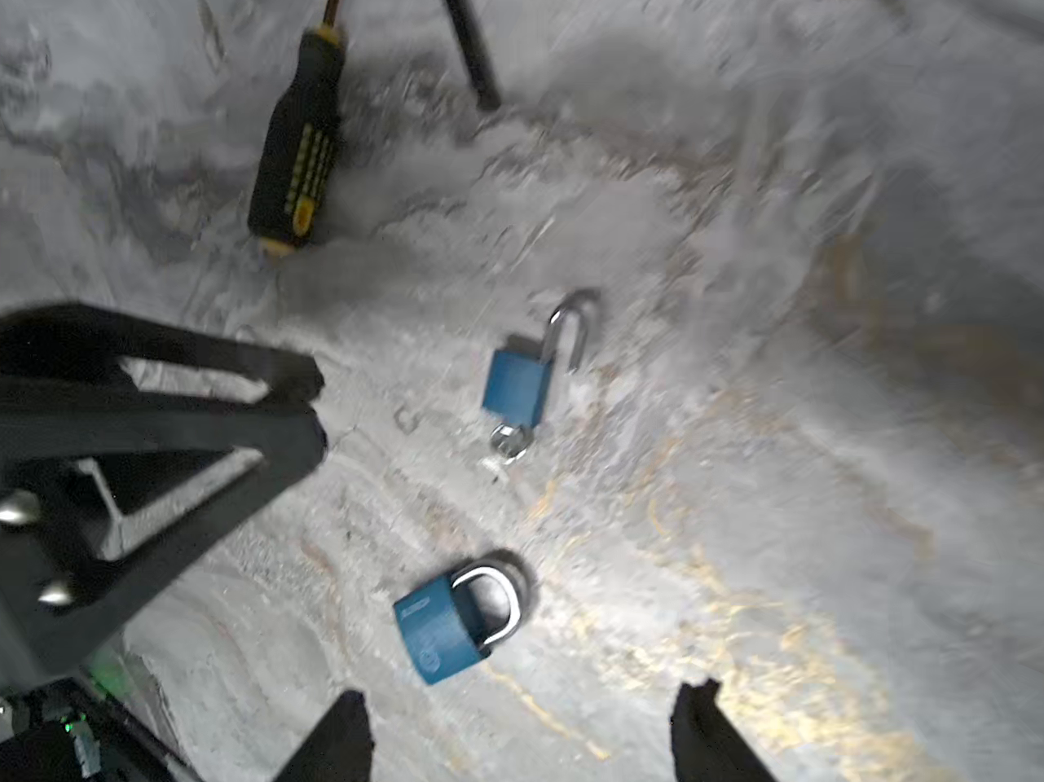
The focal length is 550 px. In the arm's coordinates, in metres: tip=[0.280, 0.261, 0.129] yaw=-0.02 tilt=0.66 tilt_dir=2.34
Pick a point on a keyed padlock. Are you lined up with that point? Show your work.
Keyed padlock: at (518, 373)
Spot straight below the gripper: (672, 551)
Gap right in the picture ≈ -0.057 m
Gap up in the picture ≈ 0.062 m
Picture right, in the arm's axes = (cos(yaw), sin(yaw)) = (cos(-0.02), sin(-0.02)) = (1.000, -0.020)
Picture up, in the arm's axes = (-sin(yaw), cos(yaw)) = (0.020, 1.000)
Move = gap right · picture right + gap up · picture up = -0.057 · (1.000, -0.020) + 0.062 · (0.020, 1.000) = (-0.056, 0.063) m
Goal = tip + move = (0.280, 0.261) + (-0.056, 0.063) = (0.224, 0.324) m
Length of the move = √((-0.056)² + 0.063²) = 0.084 m
Lined up (within 0.02 m)? 0.084 ≥ 0.02, so no
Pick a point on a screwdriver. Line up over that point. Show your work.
Screwdriver: at (306, 122)
Spot straight below the gripper: (672, 551)
Gap right in the picture ≈ -0.158 m
Gap up in the picture ≈ 0.169 m
Picture right, in the arm's axes = (cos(yaw), sin(yaw)) = (cos(-0.02), sin(-0.02)) = (1.000, -0.020)
Picture up, in the arm's axes = (-sin(yaw), cos(yaw)) = (0.020, 1.000)
Move = gap right · picture right + gap up · picture up = -0.158 · (1.000, -0.020) + 0.169 · (0.020, 1.000) = (-0.155, 0.172) m
Goal = tip + move = (0.280, 0.261) + (-0.155, 0.172) = (0.125, 0.433) m
Length of the move = √((-0.155)² + 0.172²) = 0.232 m
Already lined up (within 0.02 m)? 0.232 ≥ 0.02, so no
